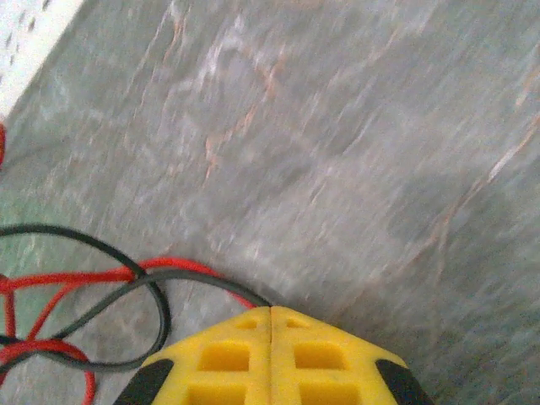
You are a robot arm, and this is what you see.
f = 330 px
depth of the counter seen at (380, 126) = 0.090 metres
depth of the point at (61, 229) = 0.138 metres
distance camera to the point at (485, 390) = 0.077 metres
